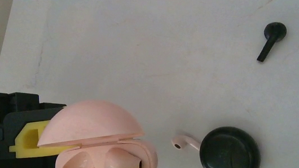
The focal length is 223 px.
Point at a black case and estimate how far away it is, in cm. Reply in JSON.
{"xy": [230, 156], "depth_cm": 18.0}
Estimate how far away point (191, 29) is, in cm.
23.1
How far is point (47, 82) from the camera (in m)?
0.396
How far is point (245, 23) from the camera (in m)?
0.198
